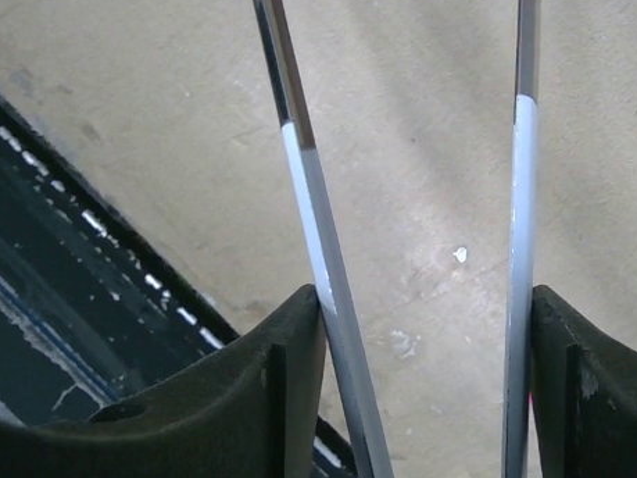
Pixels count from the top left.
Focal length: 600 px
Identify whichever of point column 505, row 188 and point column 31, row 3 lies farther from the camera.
point column 31, row 3

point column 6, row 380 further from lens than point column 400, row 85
yep

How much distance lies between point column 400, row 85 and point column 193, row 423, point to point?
approximately 0.17 meters

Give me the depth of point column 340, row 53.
approximately 0.22 meters

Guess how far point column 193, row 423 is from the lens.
approximately 0.07 meters

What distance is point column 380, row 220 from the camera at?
approximately 0.23 meters

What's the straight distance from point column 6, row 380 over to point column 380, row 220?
approximately 0.20 meters

